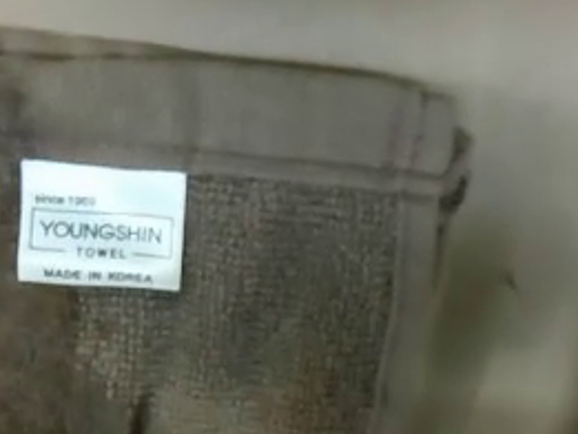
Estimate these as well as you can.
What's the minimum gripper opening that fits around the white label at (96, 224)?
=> About 3.1 cm
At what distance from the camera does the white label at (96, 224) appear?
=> About 14.8 cm
